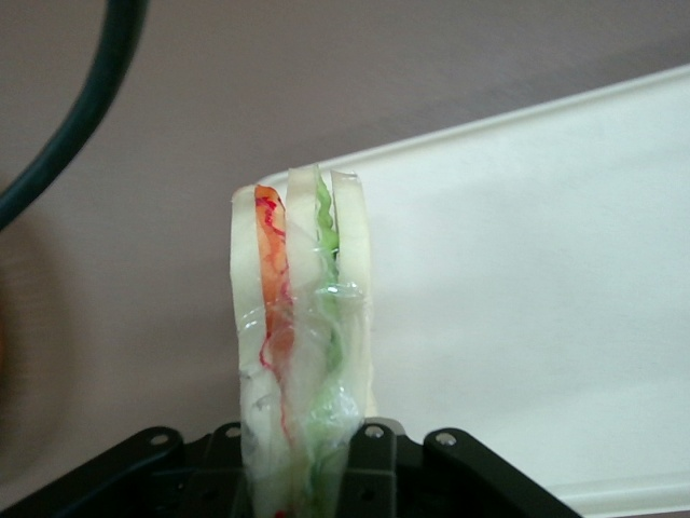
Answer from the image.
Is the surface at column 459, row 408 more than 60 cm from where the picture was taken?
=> no
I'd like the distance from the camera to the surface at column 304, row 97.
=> 27.3 cm
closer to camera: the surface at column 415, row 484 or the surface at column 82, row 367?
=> the surface at column 415, row 484
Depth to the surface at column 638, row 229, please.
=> 25.3 cm
